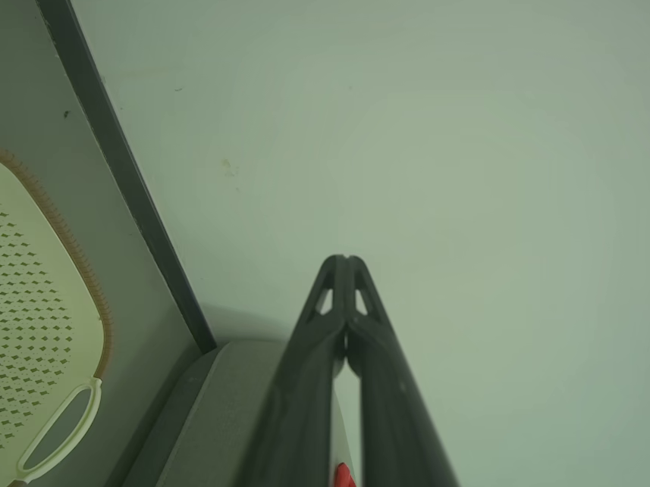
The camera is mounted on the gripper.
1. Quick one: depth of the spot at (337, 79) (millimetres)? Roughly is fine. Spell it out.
Five hundred ten millimetres
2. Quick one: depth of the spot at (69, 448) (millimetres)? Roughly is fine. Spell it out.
Three hundred eighty-one millimetres
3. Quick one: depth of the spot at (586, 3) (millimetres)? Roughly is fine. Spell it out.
Four hundred one millimetres
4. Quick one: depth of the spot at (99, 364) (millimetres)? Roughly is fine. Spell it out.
Four hundred thirty-three millimetres
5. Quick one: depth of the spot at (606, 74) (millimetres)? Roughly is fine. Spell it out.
Four hundred twenty-nine millimetres
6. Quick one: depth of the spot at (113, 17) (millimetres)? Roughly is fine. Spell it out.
Four hundred ninety-five millimetres
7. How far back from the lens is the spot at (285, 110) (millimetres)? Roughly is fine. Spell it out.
Five hundred thirty-eight millimetres
